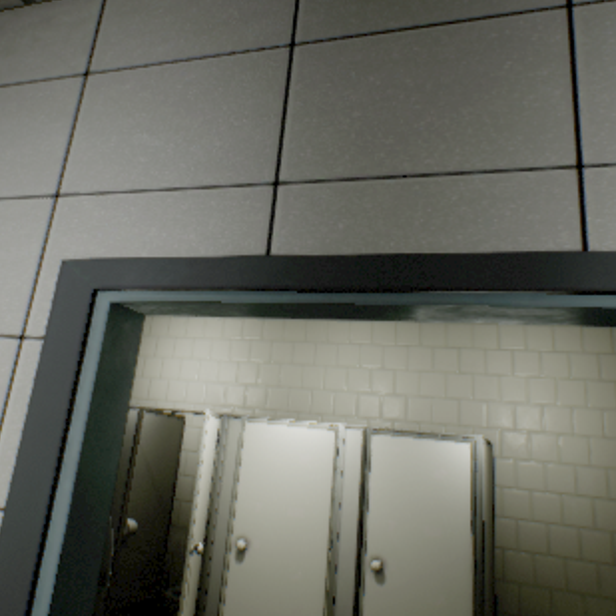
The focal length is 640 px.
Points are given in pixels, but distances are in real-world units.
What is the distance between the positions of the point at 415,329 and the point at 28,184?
506cm

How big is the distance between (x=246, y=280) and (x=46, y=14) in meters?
1.53

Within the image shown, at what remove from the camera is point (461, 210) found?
5.43 ft

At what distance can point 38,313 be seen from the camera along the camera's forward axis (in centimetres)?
202

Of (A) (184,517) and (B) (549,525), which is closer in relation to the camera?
(B) (549,525)

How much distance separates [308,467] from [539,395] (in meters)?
2.33

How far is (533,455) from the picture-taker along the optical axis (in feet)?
20.2

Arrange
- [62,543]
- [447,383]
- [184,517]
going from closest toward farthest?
[62,543], [447,383], [184,517]

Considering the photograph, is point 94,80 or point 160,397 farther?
point 160,397

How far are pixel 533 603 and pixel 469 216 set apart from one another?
5.25 m

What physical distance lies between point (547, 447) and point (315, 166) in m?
5.07

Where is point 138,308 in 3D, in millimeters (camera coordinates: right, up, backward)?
(-540, 12, -2018)

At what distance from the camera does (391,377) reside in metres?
6.71

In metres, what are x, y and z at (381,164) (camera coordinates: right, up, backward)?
(0.20, 0.41, -1.76)

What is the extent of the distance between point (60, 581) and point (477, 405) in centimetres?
512

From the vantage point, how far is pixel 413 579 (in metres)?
5.12

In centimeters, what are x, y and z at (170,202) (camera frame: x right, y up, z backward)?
(-44, 34, -196)

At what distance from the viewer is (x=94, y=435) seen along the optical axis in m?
1.91

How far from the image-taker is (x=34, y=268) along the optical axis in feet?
6.79

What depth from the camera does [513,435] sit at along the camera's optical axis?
624cm

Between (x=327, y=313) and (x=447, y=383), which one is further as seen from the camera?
(x=447, y=383)

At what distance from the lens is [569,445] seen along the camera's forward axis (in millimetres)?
6079

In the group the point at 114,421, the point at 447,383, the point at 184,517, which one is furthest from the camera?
the point at 184,517
